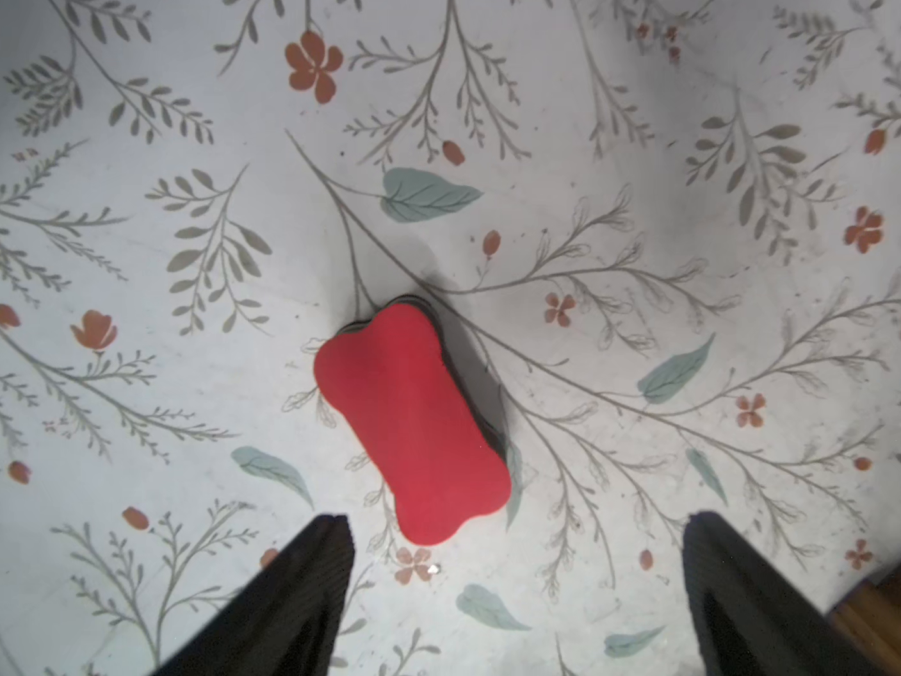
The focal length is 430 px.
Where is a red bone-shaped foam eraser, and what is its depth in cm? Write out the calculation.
Location: (385, 378)
Opposite edges: (366, 450), (464, 395)
Apparent size = √((464 − 366)² + (450 − 395)²) = 112 px
Physical size ≈ 3.3 cm
Depth = focal length × physical size / apparent size = 430 × 3.3 / 112 = 12.7 cm
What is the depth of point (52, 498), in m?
0.139
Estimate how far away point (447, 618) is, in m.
0.161
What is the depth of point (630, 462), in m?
0.164
